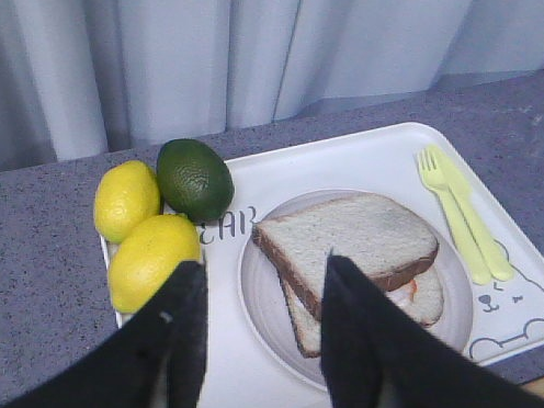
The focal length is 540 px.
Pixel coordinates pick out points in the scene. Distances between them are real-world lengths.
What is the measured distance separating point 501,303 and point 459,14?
0.321 m

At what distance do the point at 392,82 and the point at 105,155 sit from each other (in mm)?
359

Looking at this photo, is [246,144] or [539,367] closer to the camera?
[539,367]

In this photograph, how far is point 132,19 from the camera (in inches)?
18.54

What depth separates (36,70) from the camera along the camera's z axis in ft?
1.517

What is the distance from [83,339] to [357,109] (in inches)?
15.17

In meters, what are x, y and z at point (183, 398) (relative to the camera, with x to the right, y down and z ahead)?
(-0.015, 0.033, 0.093)

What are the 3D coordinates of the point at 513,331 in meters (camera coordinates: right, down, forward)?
(0.201, 0.106, 0.464)

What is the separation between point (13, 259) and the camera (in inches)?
18.32

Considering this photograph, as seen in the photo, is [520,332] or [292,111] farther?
[292,111]

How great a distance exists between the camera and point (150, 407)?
2.81 inches

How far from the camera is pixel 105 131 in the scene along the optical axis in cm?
55.7

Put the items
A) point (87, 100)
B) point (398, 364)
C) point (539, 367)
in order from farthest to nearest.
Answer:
1. point (87, 100)
2. point (539, 367)
3. point (398, 364)

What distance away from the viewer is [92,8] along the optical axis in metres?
0.467

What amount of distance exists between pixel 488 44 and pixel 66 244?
21.46 inches

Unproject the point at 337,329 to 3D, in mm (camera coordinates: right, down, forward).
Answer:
(12, 24, 104)

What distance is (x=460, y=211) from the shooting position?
0.536m

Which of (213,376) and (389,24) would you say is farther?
(389,24)

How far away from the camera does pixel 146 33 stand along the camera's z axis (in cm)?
47.6

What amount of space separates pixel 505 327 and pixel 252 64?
0.329m

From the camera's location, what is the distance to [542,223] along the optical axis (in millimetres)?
546

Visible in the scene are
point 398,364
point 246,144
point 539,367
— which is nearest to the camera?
point 398,364

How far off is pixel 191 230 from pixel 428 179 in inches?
10.18
